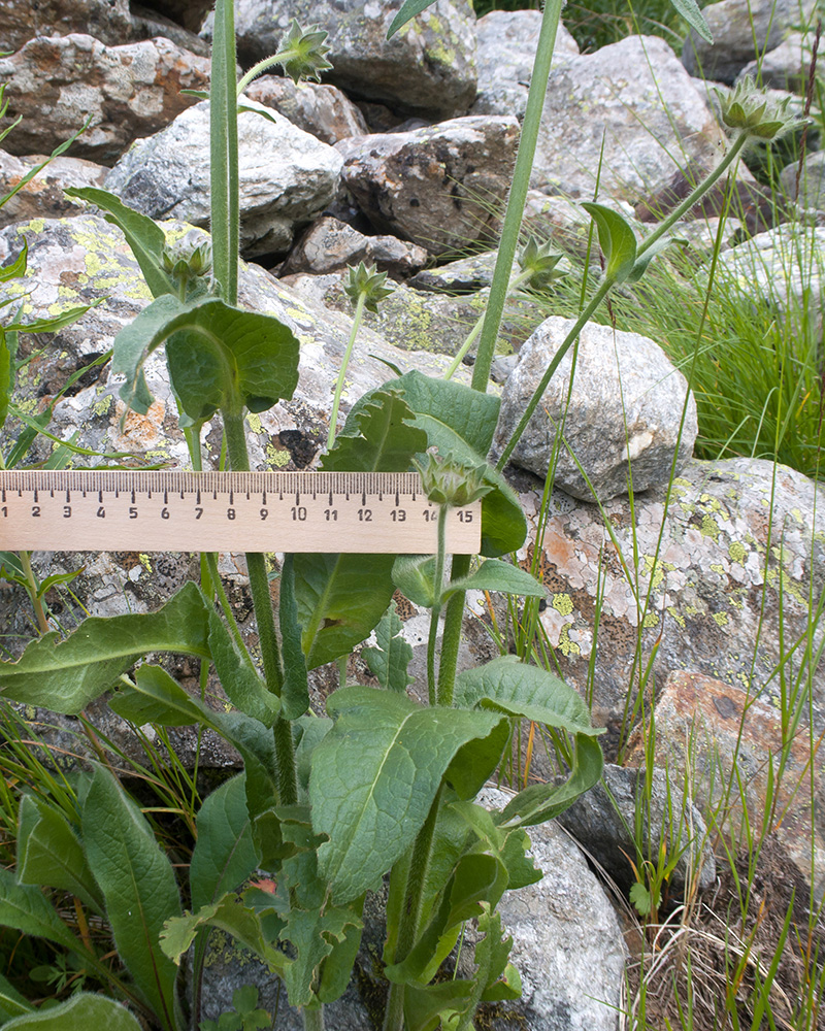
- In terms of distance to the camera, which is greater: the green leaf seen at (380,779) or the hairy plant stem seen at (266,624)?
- That would be the hairy plant stem.
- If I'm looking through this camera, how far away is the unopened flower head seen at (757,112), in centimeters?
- About 29.3 centimeters.
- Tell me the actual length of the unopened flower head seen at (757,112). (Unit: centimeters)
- Looks like 2.8 centimeters.
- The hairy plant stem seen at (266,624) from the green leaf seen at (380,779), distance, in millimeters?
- Estimated: 69 millimeters.
